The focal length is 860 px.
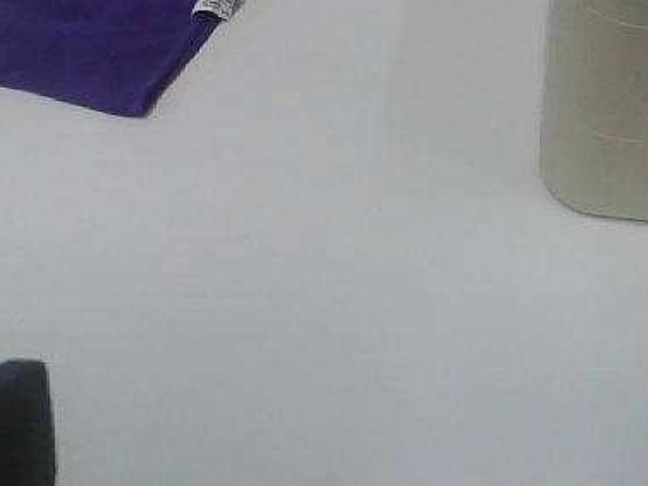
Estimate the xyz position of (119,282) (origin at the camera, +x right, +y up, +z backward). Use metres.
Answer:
(-0.102, -0.019, -0.441)

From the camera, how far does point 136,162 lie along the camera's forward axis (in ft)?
1.60

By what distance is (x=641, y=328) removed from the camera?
0.41m

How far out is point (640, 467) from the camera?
36.7 cm

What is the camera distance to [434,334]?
0.41 meters

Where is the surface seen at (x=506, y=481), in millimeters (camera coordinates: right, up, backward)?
(78, -101, -368)

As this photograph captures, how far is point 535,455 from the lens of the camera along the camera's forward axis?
0.37 meters

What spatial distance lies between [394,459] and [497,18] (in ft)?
1.00

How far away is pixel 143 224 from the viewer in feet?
1.52

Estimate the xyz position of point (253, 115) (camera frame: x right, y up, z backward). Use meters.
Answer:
(-0.041, 0.075, -0.506)

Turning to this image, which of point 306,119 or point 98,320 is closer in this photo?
point 98,320

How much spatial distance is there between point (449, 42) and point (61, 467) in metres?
0.33

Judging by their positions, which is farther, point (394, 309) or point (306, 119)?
point (306, 119)

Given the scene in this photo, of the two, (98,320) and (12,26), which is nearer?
(98,320)

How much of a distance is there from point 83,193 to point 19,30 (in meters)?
0.15

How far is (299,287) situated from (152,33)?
215 millimetres

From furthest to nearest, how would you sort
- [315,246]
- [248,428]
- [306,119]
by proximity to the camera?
[306,119], [315,246], [248,428]

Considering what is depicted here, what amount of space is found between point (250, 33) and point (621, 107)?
26.4cm

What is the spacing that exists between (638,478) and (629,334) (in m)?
0.07

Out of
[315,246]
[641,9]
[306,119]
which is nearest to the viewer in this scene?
[641,9]

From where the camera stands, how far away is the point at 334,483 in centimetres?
37.3

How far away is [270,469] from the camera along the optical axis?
37.8cm

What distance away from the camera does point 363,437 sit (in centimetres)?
38.4
